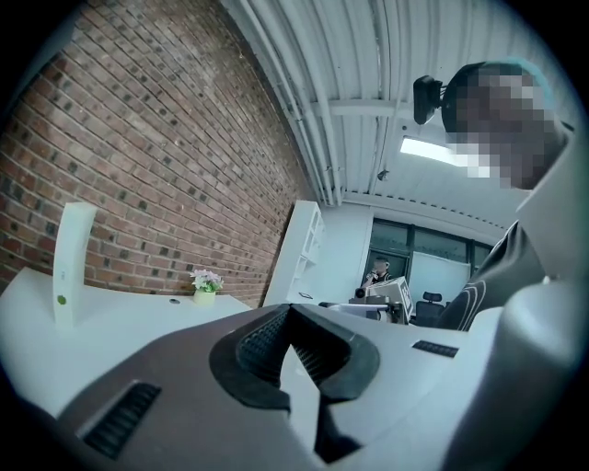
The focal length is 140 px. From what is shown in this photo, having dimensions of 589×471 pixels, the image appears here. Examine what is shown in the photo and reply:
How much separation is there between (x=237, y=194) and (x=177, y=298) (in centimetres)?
78.0

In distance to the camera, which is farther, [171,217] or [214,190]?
[214,190]

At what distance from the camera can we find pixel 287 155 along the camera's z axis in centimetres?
144.4

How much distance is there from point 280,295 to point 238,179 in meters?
1.193

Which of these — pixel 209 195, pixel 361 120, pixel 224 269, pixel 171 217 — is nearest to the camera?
pixel 171 217

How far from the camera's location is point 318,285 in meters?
2.381

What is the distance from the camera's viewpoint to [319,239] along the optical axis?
7.101 ft

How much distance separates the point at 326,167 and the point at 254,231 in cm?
140.2

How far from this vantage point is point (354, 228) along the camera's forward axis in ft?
8.556

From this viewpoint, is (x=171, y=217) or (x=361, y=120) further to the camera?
(x=361, y=120)

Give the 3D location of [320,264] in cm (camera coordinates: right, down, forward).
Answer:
(52.7, 53.4, 250.5)

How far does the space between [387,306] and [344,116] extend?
80.41 inches

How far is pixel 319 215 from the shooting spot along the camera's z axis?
73.57 inches

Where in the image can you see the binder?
[69,261]

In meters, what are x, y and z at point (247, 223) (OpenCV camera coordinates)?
(-0.373, -0.105, 1.110)

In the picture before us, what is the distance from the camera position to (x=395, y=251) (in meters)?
2.553

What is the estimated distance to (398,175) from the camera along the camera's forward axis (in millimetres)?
1899

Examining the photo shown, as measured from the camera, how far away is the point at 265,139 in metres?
1.065
